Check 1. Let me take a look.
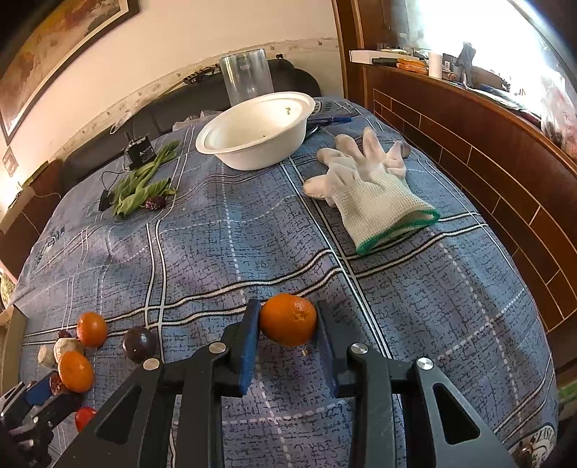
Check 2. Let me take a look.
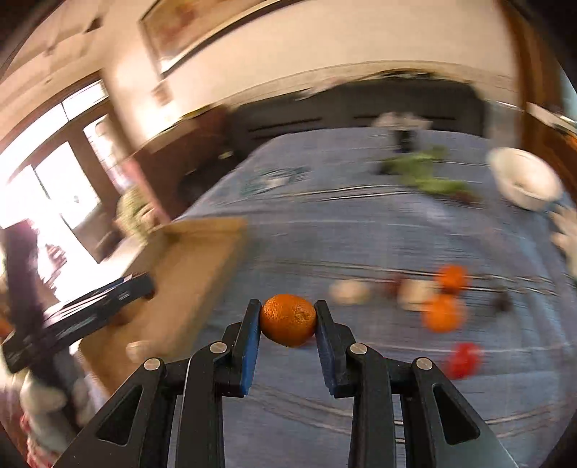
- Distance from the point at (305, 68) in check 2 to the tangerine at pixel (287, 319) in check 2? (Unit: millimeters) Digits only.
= 1663
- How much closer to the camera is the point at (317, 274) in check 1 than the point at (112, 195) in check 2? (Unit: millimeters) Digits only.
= 2262
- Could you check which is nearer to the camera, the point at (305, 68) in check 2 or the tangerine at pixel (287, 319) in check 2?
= tangerine at pixel (287, 319) in check 2
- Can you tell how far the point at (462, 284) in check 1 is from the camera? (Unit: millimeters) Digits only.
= 106
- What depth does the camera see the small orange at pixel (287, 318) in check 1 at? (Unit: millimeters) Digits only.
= 99
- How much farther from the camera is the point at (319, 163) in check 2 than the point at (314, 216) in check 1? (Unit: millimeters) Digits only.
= 283
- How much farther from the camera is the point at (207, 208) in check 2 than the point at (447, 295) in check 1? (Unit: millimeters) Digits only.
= 334
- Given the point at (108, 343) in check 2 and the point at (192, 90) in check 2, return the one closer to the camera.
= point at (108, 343) in check 2
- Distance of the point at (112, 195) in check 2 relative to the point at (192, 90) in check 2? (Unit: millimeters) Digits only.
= 1918
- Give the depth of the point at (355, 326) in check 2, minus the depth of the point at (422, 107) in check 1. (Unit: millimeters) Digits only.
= -212
